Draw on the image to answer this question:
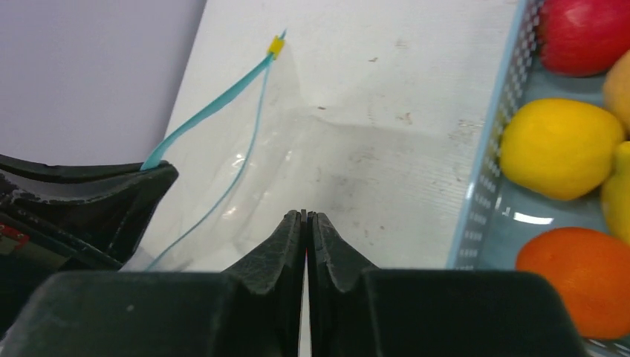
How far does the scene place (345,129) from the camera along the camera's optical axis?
0.42m

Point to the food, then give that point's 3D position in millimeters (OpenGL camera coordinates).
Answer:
(562, 148), at (174, 21, -222)

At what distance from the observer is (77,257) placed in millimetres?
178

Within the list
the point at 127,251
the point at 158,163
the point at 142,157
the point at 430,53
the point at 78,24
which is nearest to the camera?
the point at 127,251

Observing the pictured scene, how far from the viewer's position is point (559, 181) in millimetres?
228

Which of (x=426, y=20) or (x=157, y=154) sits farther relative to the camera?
(x=426, y=20)

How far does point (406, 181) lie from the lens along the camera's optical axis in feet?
1.19

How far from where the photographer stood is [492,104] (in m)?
0.24

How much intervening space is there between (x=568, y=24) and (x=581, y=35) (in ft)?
0.04

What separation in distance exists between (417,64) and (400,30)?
0.181ft

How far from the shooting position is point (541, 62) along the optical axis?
0.28m

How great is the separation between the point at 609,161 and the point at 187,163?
612mm

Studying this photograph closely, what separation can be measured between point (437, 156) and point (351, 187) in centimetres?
10.8

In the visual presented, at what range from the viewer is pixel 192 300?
31 mm

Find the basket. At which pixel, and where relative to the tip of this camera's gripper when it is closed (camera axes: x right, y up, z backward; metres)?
[476, 200], offset (0.128, 0.001, -0.095)

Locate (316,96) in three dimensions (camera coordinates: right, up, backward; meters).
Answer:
(0.005, 0.117, -0.463)

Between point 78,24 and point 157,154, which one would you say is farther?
point 78,24

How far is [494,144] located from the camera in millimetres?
254

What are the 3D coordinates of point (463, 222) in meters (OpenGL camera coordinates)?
(0.111, -0.033, -0.235)
